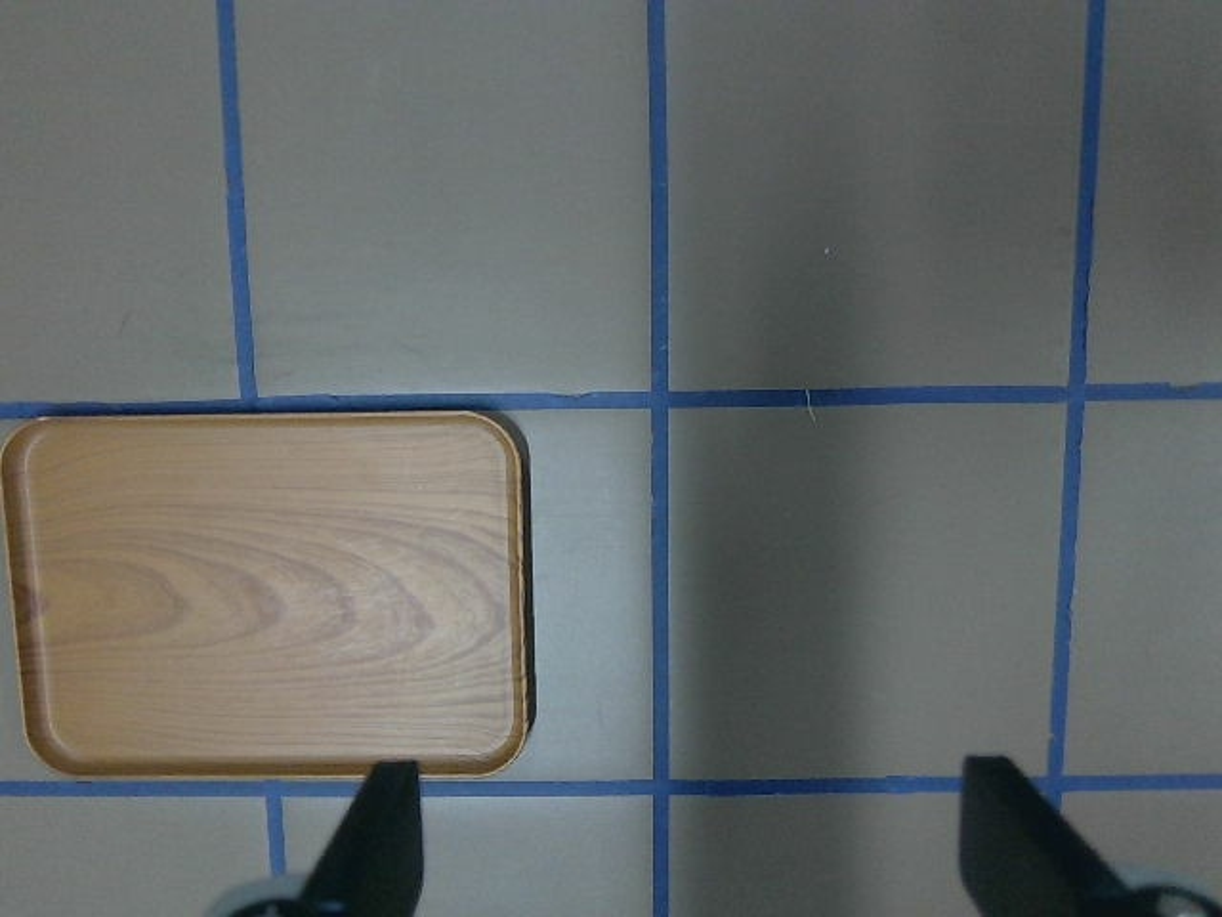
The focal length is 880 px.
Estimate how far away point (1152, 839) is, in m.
0.550
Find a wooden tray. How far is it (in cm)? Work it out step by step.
Position in the image: (270, 593)
Edges: (13, 598), (525, 593)
Apparent size = sqrt((525 - 13)^2 + (598 - 593)^2) = 512 px
True size ≈ 31.3 cm
Depth = focal length * true size / apparent size = 880 * 31.3 / 512 = 53.8 cm
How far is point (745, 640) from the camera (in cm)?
53.8
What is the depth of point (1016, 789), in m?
0.133
